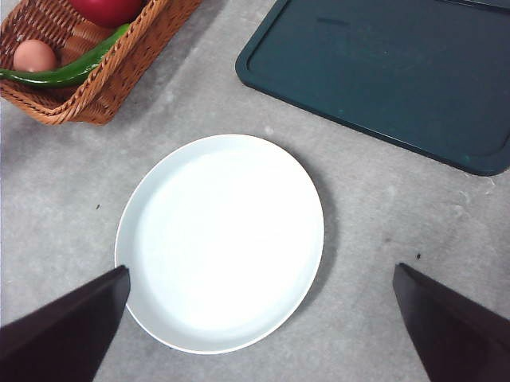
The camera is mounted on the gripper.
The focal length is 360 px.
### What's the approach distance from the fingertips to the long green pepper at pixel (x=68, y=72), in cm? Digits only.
31.6

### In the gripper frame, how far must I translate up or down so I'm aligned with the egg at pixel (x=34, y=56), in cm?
up: 6.6

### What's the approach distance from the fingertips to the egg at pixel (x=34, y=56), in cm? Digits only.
34.0

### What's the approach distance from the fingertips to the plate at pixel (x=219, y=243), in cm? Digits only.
17.0

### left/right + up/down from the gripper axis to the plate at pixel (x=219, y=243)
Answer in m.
left: 0.037 and down: 0.084

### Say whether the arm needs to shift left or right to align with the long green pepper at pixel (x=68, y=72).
left

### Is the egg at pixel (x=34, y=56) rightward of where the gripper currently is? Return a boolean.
False

